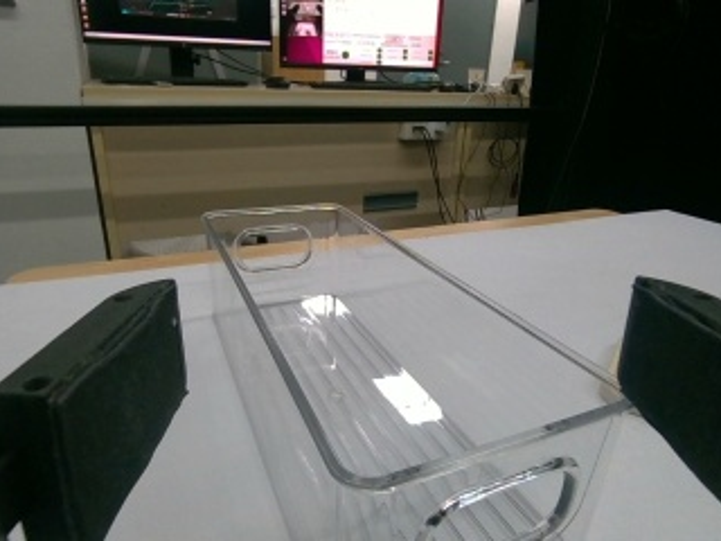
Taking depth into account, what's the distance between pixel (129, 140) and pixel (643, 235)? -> 1.24 m
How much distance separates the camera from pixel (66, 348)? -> 0.07 m
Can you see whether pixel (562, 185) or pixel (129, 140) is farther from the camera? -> pixel (562, 185)
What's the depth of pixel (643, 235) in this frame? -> 0.58 m
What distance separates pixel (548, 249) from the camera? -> 0.52 m
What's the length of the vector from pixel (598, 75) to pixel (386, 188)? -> 0.71 m
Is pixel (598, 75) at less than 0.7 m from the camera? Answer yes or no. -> no
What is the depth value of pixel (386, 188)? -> 1.70 m
